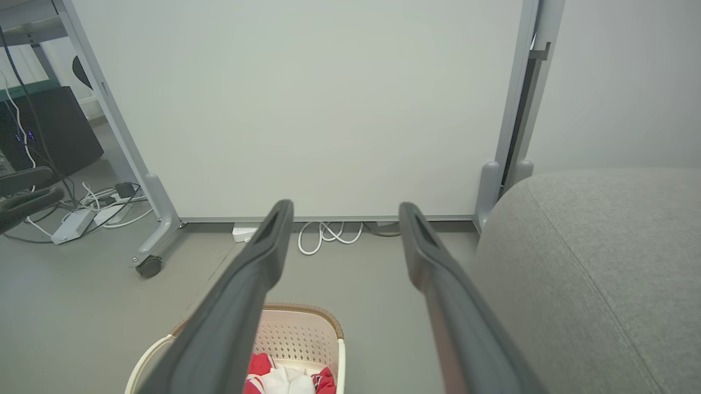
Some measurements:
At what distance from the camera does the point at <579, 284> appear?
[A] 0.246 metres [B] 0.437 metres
[A]
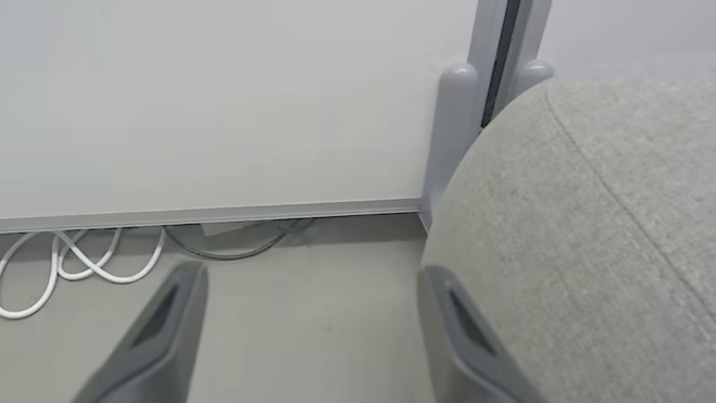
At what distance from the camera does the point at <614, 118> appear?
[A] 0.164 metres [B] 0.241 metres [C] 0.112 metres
[B]
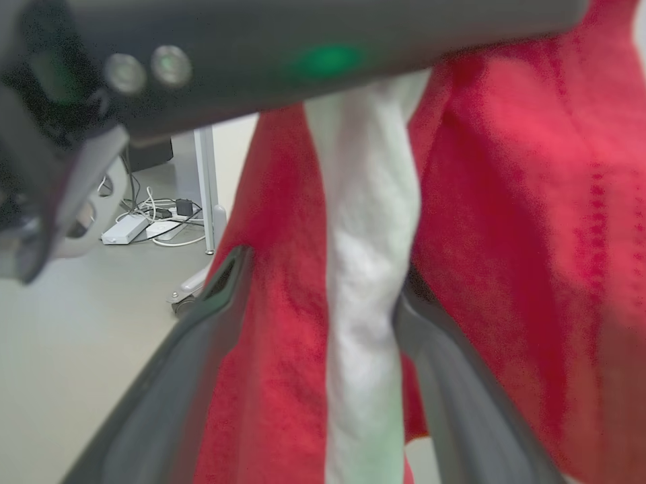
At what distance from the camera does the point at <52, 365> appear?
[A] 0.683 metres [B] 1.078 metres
[A]
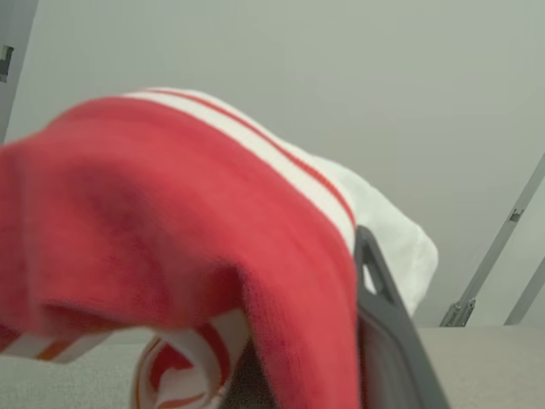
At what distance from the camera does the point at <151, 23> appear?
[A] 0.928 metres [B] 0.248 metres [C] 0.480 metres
[C]
